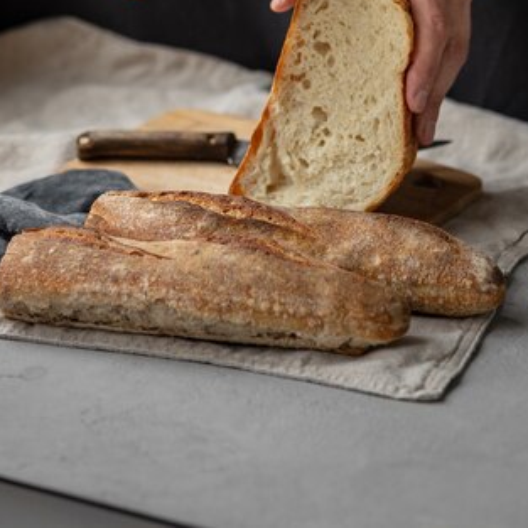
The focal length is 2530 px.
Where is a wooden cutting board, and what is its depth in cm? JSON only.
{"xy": [216, 177], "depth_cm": 169.5}
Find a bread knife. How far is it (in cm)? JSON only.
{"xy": [171, 145], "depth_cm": 171.8}
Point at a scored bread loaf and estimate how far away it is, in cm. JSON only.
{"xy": [319, 238], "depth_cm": 150.8}
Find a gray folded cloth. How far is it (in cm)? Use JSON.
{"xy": [5, 215], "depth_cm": 157.4}
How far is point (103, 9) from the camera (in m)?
2.036
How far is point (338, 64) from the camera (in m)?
1.623
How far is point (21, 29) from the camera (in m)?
2.001
